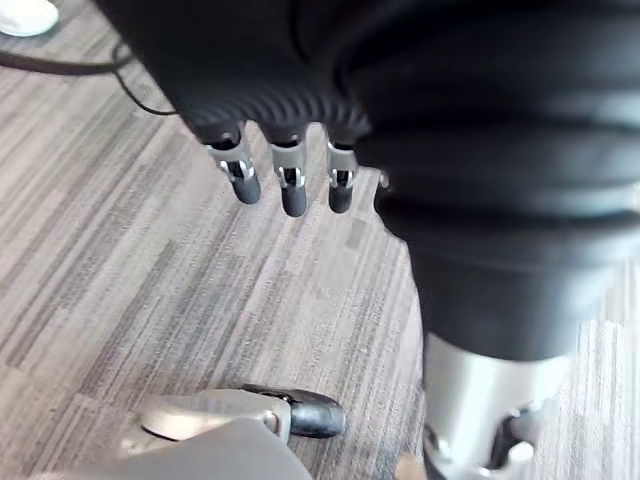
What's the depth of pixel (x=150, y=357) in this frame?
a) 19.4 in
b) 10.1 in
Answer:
a
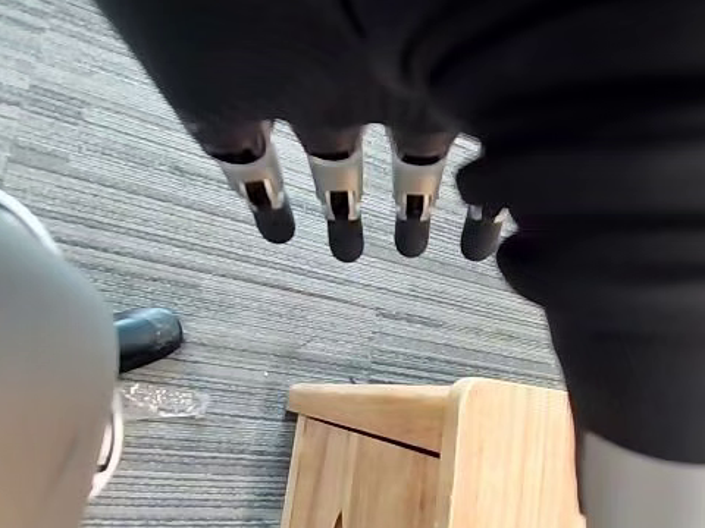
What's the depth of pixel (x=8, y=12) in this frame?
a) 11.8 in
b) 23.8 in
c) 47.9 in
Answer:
b
